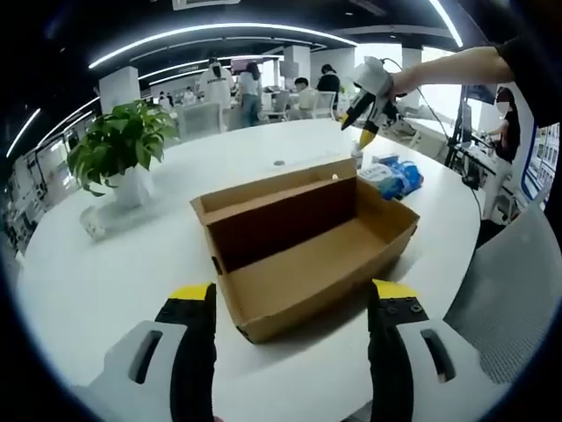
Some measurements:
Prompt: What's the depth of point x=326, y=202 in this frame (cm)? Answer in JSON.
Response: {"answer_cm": 33.1}

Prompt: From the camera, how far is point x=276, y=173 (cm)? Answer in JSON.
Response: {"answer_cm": 54.5}

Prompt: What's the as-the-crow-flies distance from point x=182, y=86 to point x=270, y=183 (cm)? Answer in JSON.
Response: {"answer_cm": 661.1}

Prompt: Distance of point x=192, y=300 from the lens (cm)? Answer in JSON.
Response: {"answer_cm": 8.1}

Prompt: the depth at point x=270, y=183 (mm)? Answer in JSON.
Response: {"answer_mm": 433}

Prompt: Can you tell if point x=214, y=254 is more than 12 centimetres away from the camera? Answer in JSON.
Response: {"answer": true}

